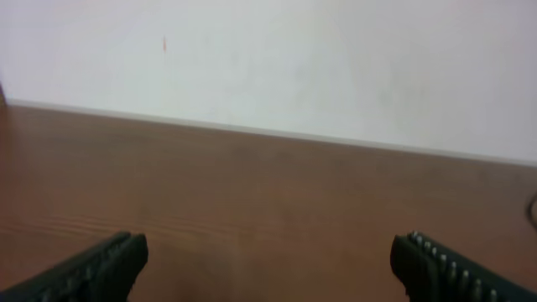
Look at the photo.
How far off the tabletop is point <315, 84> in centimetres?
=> around 13.1 cm
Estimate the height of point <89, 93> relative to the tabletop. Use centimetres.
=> around 5.3 cm
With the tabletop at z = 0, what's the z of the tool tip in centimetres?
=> around 18.6 cm
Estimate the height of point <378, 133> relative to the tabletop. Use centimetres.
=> around 3.8 cm
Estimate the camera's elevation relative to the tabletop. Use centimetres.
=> around 25.9 cm
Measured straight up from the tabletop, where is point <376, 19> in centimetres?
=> around 27.0 cm
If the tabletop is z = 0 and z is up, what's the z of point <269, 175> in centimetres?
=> around 0.0 cm
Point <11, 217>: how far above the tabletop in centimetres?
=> around 0.0 cm
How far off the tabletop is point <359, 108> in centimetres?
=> around 9.2 cm
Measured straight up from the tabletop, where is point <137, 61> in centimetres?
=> around 13.2 cm
